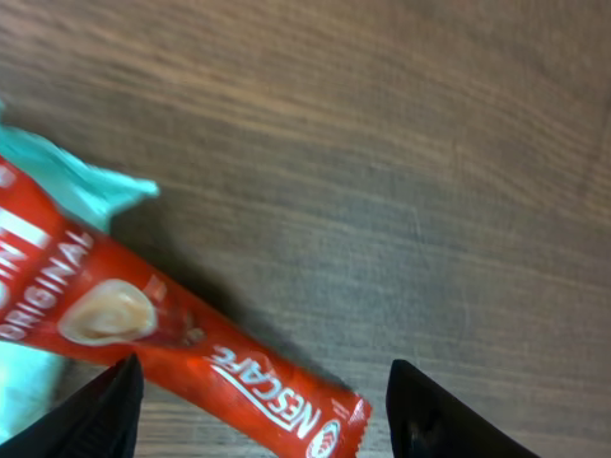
Q: Okay, the point at [409, 238] versus the point at [163, 103]: which one's closer to the camera?
(a) the point at [409, 238] (b) the point at [163, 103]
A: b
Q: Tell me how far into the scene the point at [373, 135] sits, measured from the camera.
(a) 0.137 m (b) 0.063 m
A: a
Q: How far away does the point at [395, 178] sit from the point where this was shot?
(a) 0.304 m (b) 0.143 m (c) 0.647 m (d) 1.378 m
A: b
Q: Find out if the point at [83, 299] is farther than 0.1 m from the camera
(a) No (b) Yes
A: a
Q: If I drew a straight line from the point at [409, 238] to the point at [83, 299], how long would it be?
(a) 0.069 m (b) 0.269 m (c) 0.108 m (d) 0.171 m
A: c
Q: For this photo, is the point at [73, 344] or the point at [606, 392] closer to the camera?
(a) the point at [73, 344] (b) the point at [606, 392]
A: a
Q: Distance between the point at [606, 392] and the point at [73, 344] please
(a) 0.051 m (b) 0.086 m (c) 0.143 m (d) 0.240 m
A: d
Q: I need the actual distance from the point at [373, 135] to the point at [395, 178], not the on-screen one.
(a) 0.062 m (b) 0.032 m (c) 0.017 m (d) 0.120 m
A: c
